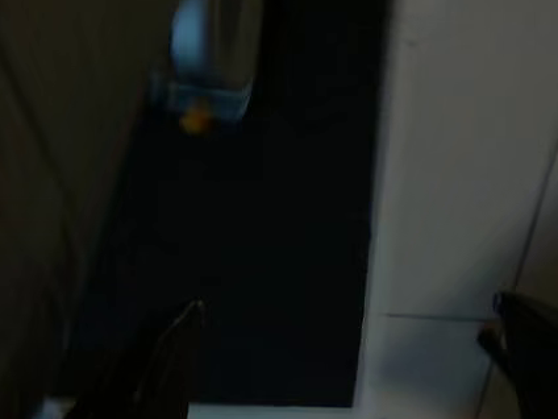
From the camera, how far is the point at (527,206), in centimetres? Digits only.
67.2
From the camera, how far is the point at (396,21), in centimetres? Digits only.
59.6
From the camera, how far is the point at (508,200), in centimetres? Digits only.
66.6
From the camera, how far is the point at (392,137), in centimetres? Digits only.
63.3
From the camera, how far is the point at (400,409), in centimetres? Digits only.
78.2
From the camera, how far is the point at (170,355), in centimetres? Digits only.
8.9
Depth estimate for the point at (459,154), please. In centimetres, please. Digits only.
64.0
